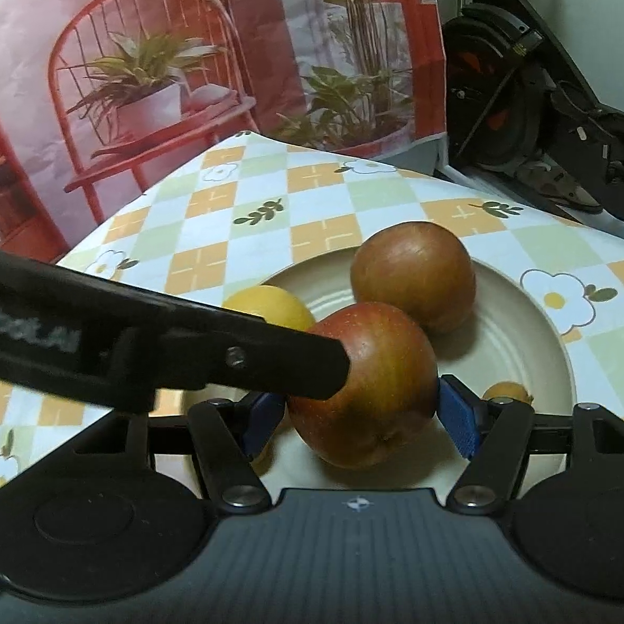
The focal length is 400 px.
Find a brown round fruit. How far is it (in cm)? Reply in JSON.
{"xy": [415, 267], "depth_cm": 18.2}
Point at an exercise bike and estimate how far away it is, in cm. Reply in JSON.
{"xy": [520, 102], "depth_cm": 84.9}
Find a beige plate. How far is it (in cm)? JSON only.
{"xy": [509, 341], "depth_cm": 20.0}
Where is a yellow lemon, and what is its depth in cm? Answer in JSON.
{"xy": [280, 307], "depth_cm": 18.1}
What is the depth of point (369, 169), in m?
0.38
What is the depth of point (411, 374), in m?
0.12
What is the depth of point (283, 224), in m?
0.32
